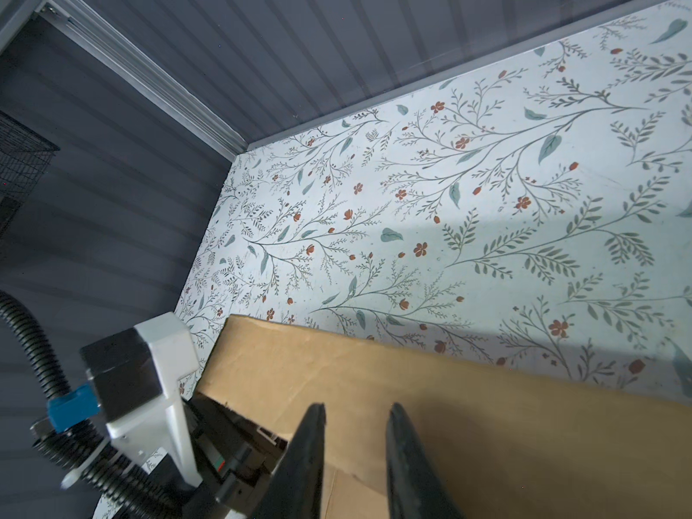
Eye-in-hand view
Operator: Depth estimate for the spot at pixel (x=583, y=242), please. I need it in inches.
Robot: Around 9.3 in.
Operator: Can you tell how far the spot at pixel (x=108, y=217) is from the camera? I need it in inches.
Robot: Around 21.3 in.
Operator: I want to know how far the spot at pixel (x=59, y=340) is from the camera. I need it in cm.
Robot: Around 49.6 cm.
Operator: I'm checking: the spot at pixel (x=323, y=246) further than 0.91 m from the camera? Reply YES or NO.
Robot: NO.
